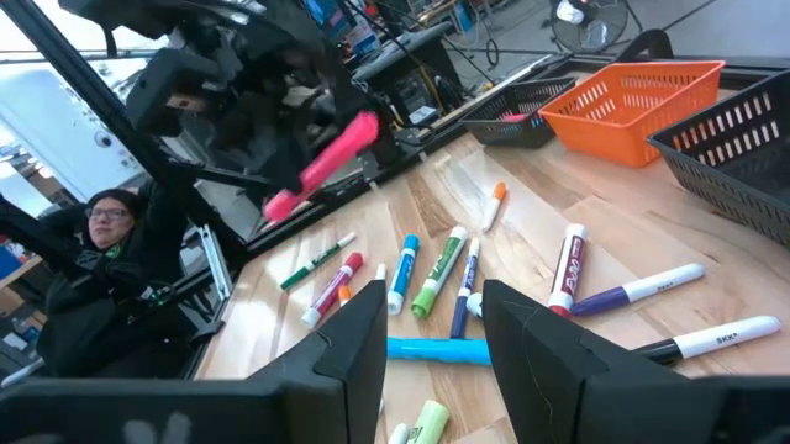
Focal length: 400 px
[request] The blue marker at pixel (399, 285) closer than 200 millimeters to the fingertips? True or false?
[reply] False.
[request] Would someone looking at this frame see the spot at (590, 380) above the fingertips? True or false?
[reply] False.
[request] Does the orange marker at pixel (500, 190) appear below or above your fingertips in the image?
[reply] Above.
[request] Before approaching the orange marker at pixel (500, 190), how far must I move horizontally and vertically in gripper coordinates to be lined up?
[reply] 114 millimeters to the right, 77 millimeters down.
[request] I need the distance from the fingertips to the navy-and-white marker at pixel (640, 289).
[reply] 225 millimeters.
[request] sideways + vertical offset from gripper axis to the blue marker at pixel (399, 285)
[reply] 9 millimeters to the left, 154 millimeters down.
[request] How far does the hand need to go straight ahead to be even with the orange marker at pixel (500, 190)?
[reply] 371 millimeters.
